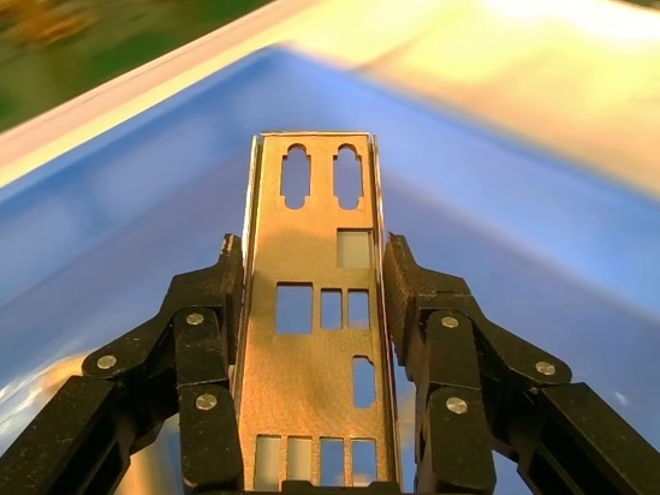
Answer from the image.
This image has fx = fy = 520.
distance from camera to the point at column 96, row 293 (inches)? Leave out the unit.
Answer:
12.9
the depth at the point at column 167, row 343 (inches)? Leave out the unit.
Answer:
4.6
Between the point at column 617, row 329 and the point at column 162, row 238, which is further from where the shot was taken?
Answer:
point at column 162, row 238
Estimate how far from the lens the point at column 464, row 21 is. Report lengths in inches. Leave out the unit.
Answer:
23.7
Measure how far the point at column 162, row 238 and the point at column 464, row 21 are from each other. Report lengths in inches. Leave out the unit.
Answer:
17.3
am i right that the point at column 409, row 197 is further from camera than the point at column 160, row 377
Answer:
Yes.
